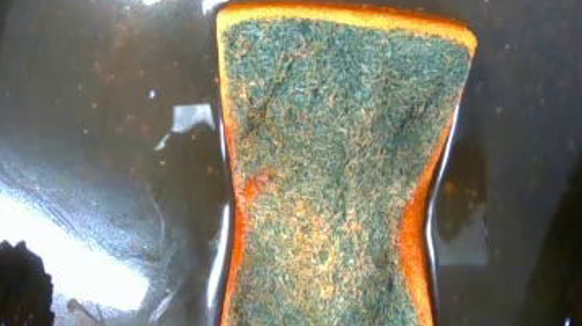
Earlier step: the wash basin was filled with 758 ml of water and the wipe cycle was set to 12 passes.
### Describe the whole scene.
An hourglass-shaped sponge with a worn green scrubbing layer and orange edges lies on a dark, glossy surface. The surface looks wet and has small specks and reddish-brown marks on it. Bright light reflects at the lower left, next to a dark shape at the edge of the image.

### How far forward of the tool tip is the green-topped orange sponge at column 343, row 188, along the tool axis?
Roughly 2.3 cm.

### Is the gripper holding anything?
No held object can be made out; only a dark shape shows at the lower left edge.

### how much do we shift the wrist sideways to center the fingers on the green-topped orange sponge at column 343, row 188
From here, 0.8 cm right.

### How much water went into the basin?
The basin was filled with 758 ml of water.

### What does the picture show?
A worn orange sponge with a green scouring side facing up lies on a dark, shiny, wet-looking surface.

